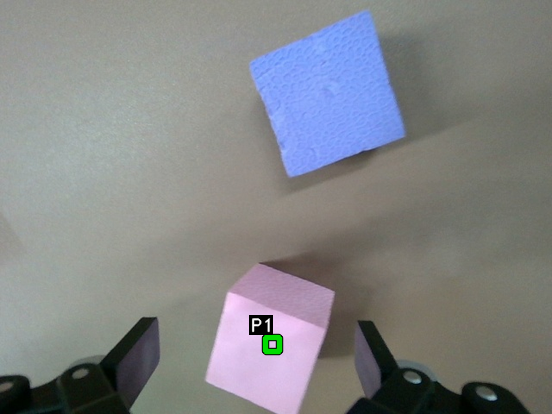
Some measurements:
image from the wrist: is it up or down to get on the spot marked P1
Down
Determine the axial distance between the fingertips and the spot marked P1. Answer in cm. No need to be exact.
2 centimeters
